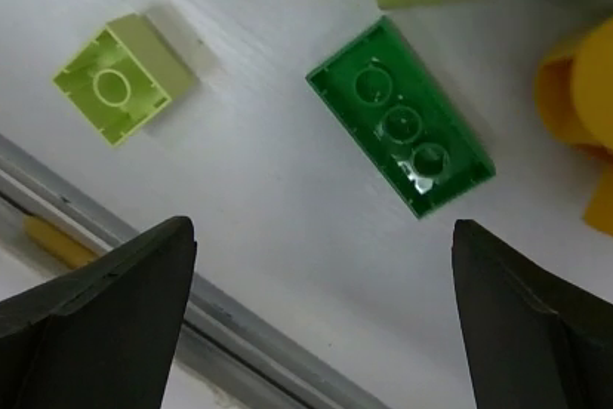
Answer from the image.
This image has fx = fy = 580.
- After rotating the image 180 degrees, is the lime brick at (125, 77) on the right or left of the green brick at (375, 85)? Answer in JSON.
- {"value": "right"}
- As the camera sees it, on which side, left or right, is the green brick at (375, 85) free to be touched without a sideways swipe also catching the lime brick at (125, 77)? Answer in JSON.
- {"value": "right"}
